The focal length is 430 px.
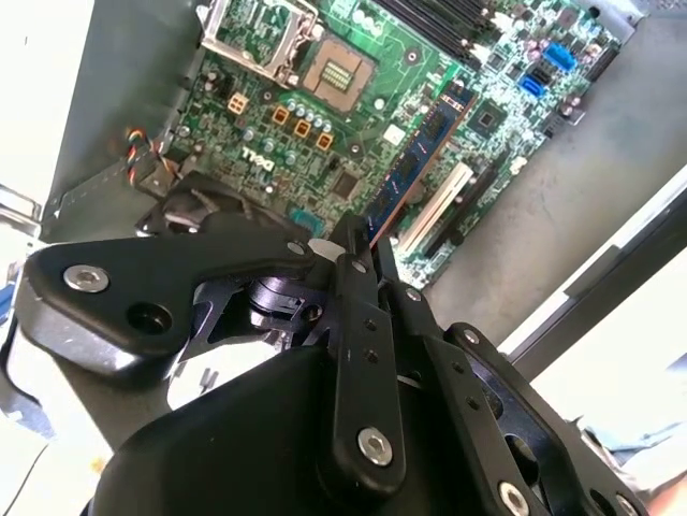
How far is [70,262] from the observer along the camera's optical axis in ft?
0.23

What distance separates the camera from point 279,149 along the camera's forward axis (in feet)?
1.08

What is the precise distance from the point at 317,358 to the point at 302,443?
0.067 ft

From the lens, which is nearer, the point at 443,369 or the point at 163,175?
the point at 443,369

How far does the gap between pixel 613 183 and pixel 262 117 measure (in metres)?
0.24

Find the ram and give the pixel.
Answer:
(413,161)

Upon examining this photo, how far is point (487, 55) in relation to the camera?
0.904 feet

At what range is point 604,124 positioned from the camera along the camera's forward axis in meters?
0.27

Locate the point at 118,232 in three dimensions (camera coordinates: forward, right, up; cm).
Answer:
(24.3, -12.9, 1.4)

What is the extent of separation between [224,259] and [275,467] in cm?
4.7

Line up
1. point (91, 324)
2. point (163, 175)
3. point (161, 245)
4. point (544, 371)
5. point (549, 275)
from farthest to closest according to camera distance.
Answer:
1. point (163, 175)
2. point (549, 275)
3. point (544, 371)
4. point (161, 245)
5. point (91, 324)

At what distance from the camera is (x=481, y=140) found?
1.051 ft

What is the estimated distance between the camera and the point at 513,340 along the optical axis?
22.4 cm

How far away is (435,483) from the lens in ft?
0.23

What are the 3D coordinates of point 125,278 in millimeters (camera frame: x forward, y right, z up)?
(75, -38, -4)

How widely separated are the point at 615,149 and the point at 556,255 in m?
0.07

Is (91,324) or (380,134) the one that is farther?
(380,134)

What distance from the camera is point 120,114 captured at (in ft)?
0.77
